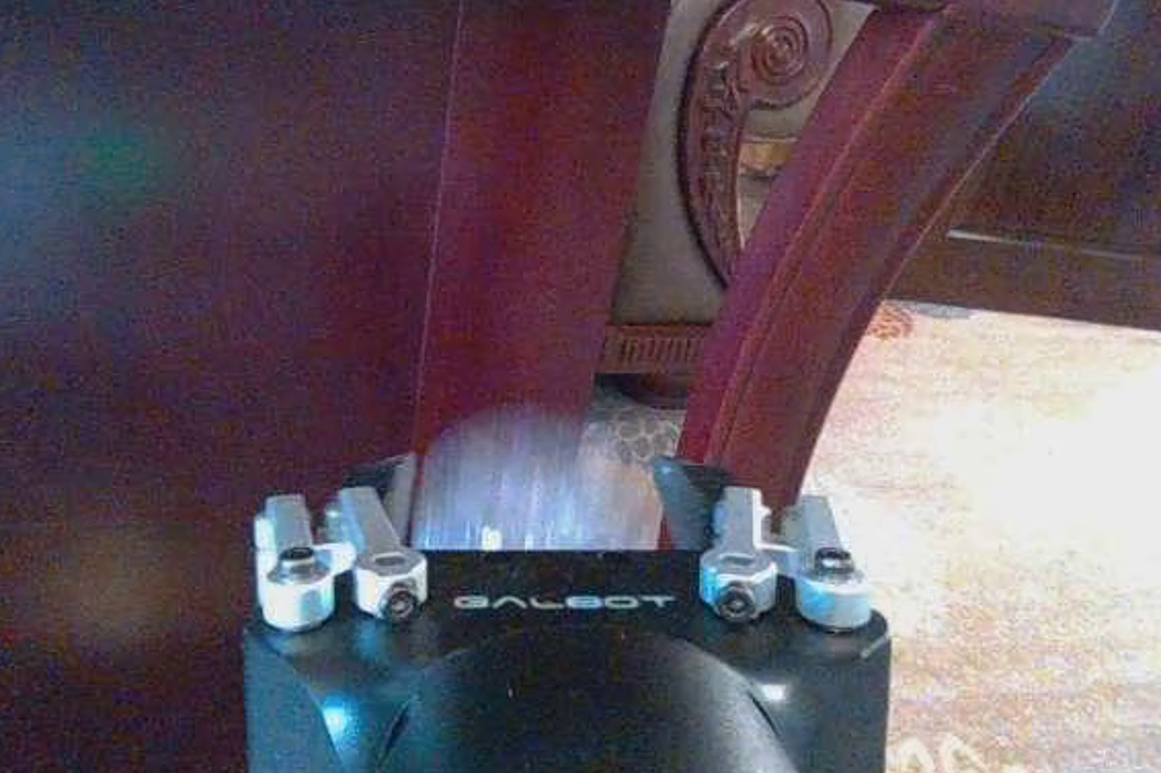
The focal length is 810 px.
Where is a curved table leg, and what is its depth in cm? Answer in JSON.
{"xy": [928, 87], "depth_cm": 30.3}
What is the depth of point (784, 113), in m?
1.05
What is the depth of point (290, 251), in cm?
68.7
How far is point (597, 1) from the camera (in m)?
0.66
